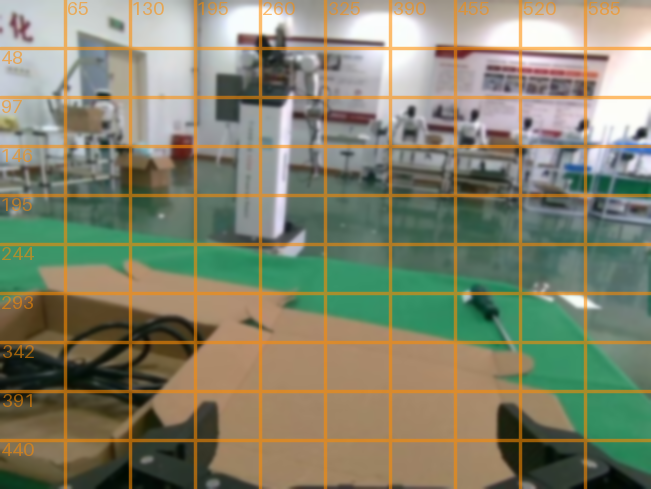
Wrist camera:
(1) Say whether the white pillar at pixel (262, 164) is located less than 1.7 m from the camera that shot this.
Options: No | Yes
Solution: No
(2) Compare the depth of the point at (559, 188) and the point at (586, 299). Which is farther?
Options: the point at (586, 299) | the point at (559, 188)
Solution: the point at (559, 188)
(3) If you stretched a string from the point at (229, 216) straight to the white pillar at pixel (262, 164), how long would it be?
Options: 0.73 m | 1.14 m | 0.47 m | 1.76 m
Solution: 1.76 m
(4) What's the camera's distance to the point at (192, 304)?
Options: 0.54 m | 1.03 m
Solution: 0.54 m
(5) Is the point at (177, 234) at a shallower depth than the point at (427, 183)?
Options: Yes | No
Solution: Yes
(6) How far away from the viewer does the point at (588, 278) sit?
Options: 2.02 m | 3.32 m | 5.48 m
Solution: 3.32 m
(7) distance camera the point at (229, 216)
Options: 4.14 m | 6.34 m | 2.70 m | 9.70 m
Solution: 4.14 m
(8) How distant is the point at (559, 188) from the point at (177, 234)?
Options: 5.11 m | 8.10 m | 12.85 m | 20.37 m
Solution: 5.11 m
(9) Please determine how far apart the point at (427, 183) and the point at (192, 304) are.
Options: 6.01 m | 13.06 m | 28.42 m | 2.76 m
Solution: 6.01 m
